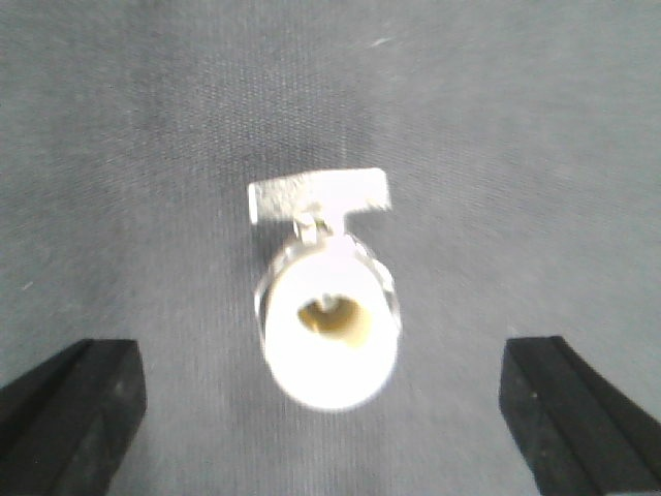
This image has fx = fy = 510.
(1) What is the Euclidean distance between the surface at (x=575, y=151) and the surface at (x=125, y=427)? In millimetres, please.
Solution: Just about 191 millimeters.
(2) What distance is the surface at (x=575, y=151) from the camera at? In millimetres, please.
Solution: Looks like 208 millimeters.
(3) distance from camera to the surface at (x=497, y=349)? In millimetres, please.
Solution: 221 millimeters or so.
(4) Of the two, the surface at (x=269, y=291) and the surface at (x=125, y=427), which is closest to the camera?
Solution: The closer one is the surface at (x=125, y=427).
(5) Distance of the surface at (x=434, y=55) from the lens? In millimetres, please.
Solution: Somewhere near 207 millimeters.
(6) What's the z-distance of the surface at (x=239, y=362) from the camera? In millimetres, please.
Solution: I'd say 225 millimeters.
